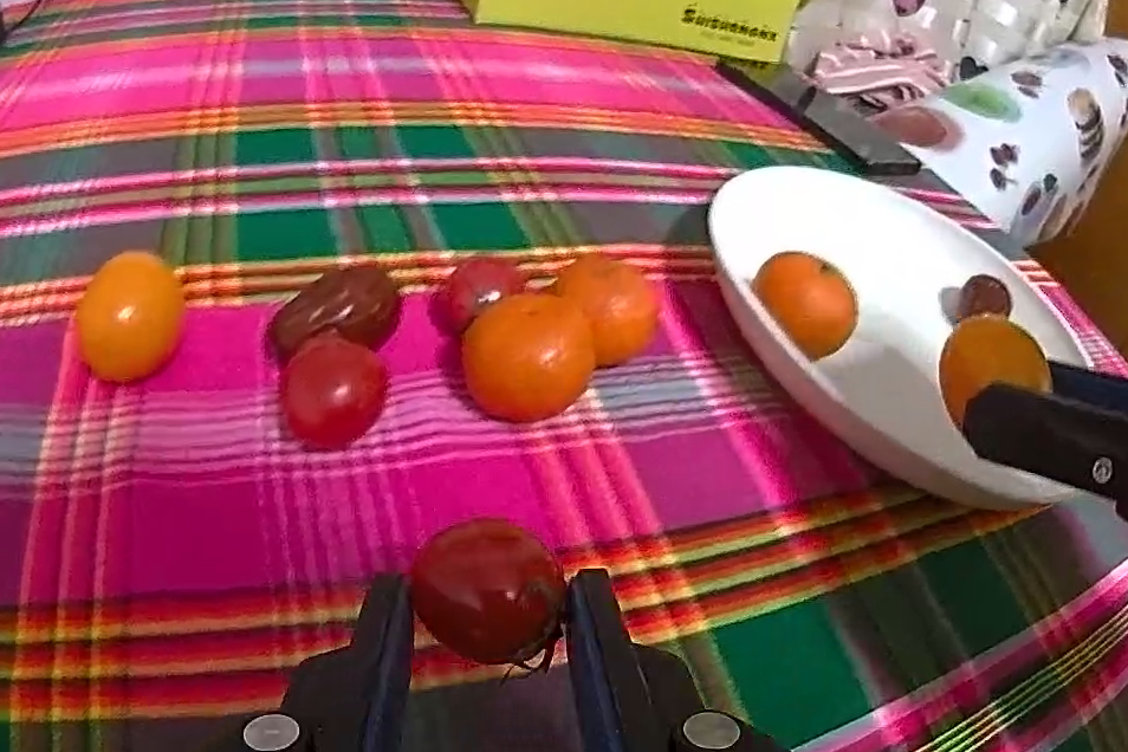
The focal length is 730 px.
(1) When rendering a z-buffer whose values increase with distance from the camera, which has the smaller value, the small red tomato at (x=485, y=583) or the red fruit at (x=485, y=279)?
Solution: The small red tomato.
(2) Does a band rising from the image's bottom edge touch the red fruit at (x=485, y=279) before it touches the small red tomato at (x=485, y=583)?
Solution: No.
